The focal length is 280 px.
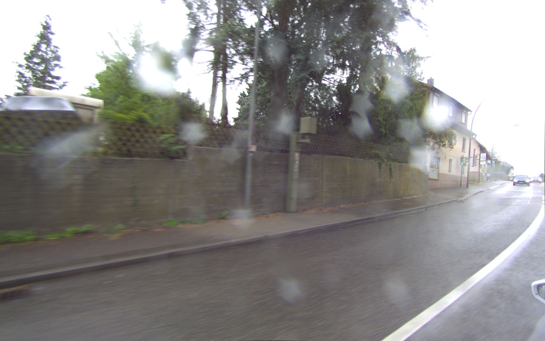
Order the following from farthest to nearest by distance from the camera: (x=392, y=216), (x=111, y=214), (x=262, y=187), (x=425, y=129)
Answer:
1. (x=425, y=129)
2. (x=392, y=216)
3. (x=262, y=187)
4. (x=111, y=214)

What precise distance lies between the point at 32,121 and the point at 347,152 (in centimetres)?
1075

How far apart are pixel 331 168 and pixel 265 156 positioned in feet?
11.9

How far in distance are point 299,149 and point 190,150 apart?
14.3 ft

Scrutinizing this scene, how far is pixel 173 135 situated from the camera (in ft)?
23.5

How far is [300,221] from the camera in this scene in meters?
7.74

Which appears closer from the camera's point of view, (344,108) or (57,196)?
(57,196)

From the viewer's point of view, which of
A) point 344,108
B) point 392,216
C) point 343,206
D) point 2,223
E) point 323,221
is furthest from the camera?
point 344,108

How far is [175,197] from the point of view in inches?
281

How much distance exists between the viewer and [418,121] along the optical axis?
17.9 m

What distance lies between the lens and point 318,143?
11025 millimetres

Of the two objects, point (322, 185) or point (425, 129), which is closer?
point (322, 185)

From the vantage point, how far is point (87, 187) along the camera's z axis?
232 inches

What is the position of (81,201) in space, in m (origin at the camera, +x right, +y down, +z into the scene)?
(-4.04, 0.59, 5.85)

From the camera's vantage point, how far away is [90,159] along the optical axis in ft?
19.7

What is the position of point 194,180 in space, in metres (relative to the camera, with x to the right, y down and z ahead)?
(-2.13, 0.19, 7.47)

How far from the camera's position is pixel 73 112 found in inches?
228

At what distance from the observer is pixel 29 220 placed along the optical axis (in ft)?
17.4

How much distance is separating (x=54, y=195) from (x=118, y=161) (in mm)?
1331

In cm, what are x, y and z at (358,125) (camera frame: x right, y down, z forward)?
(444, -240, 1485)

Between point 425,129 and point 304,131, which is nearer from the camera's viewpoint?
point 304,131

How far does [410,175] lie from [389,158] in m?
3.18

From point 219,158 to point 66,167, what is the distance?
139 inches
